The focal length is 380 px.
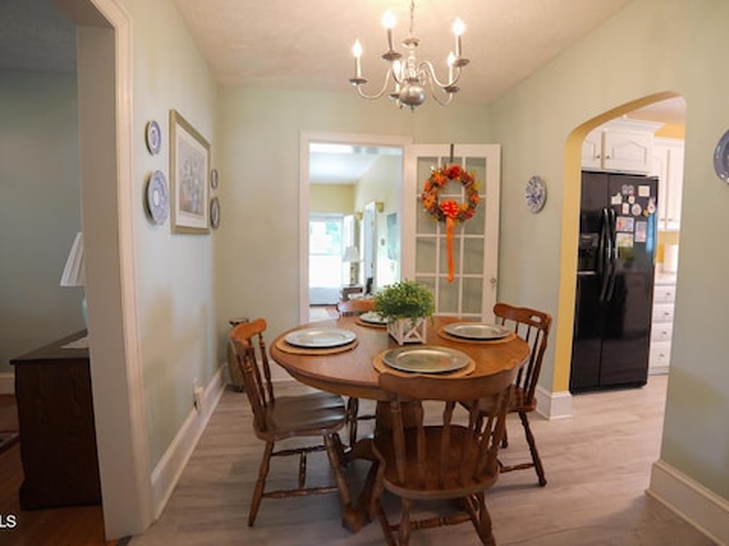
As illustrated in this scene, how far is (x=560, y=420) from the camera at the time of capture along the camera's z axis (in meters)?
2.65

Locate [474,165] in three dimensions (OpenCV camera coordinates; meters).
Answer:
(0.96, -0.93, 3.27)

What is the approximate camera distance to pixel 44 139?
9.91 ft

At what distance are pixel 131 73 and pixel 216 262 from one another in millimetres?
1857

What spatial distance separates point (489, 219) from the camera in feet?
10.5

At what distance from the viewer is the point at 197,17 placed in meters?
2.25

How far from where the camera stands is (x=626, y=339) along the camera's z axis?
311cm

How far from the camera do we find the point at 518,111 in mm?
3023

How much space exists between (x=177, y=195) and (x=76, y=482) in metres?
1.44

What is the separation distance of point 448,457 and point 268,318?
2314 mm

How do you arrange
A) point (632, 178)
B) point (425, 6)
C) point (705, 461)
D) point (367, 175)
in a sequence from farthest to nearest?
point (367, 175) > point (632, 178) > point (425, 6) > point (705, 461)

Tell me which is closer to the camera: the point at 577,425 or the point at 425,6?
the point at 425,6

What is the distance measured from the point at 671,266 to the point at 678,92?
98.2 inches

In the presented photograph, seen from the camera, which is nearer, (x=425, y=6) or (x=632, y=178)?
(x=425, y=6)

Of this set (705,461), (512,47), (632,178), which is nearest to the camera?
(705,461)

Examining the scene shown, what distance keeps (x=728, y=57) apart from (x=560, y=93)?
1.09m

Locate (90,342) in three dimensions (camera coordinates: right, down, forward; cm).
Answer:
(-105, 27, 155)

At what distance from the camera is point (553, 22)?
2139mm

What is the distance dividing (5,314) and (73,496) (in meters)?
2.01

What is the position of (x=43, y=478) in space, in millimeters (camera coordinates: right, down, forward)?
(-1424, 916, 1808)

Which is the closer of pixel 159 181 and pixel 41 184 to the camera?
pixel 159 181

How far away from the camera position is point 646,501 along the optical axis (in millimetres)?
1809

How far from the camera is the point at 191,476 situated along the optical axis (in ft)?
6.85
